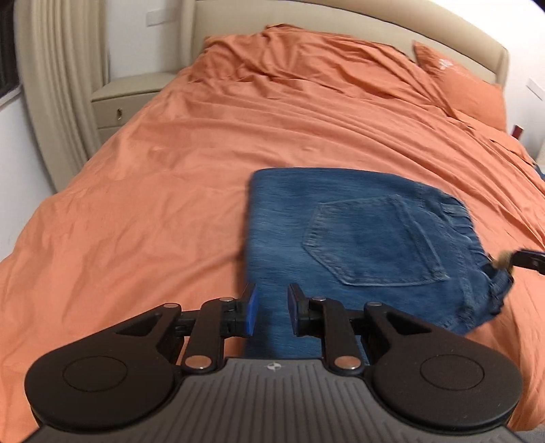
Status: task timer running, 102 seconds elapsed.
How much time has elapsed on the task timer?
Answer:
The task timer shows 102 seconds elapsed.
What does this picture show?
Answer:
A bedroom with a large bed under an orange cover, a dark blue garment laid out on it, a pale headboard behind, and black gripper jaws in the foreground.
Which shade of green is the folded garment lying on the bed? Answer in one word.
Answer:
Blue
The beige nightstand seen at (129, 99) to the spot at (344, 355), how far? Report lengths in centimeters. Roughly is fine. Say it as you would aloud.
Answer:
one hundred twenty-three centimetres
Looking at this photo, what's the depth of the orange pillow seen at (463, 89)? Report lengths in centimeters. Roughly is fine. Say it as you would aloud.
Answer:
eighty-two centimetres
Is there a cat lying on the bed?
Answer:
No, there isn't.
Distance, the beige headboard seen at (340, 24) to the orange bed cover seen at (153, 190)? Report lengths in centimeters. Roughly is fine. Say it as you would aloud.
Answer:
one hundred fourteen centimetres
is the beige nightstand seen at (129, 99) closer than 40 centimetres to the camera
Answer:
no
